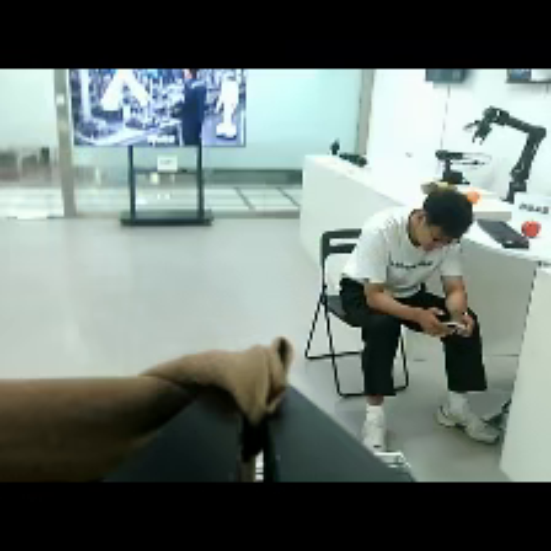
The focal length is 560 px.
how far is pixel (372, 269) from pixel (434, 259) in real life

24 cm

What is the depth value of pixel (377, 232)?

225 cm

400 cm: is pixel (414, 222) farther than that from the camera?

nope

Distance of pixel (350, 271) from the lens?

228 cm

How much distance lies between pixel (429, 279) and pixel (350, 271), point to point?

33 cm

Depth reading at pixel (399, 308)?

216 cm

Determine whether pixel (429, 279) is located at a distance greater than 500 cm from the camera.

nope

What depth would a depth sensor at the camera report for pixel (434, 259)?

221 cm

